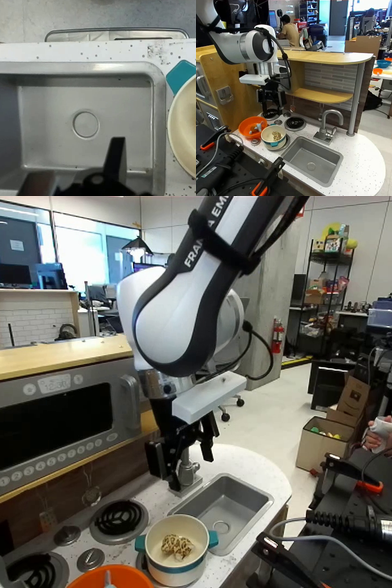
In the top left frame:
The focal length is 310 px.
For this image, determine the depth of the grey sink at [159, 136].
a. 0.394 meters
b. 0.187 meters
a.
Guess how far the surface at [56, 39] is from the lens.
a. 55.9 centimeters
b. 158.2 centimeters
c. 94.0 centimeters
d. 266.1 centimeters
a.
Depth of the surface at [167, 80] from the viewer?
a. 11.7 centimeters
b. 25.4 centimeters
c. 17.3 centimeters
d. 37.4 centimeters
d.
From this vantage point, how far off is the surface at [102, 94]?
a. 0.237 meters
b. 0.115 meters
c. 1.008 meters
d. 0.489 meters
d.
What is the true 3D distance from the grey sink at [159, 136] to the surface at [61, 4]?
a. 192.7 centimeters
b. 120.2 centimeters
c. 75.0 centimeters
c.
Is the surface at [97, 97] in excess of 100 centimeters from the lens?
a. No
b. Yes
a.
